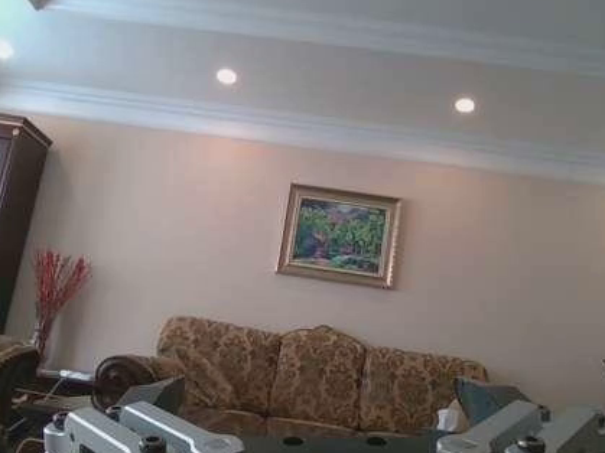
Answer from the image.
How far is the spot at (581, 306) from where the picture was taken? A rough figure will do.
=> 3.7 meters.
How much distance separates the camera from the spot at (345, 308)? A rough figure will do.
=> 3.7 meters.
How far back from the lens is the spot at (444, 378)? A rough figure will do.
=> 3.2 meters.
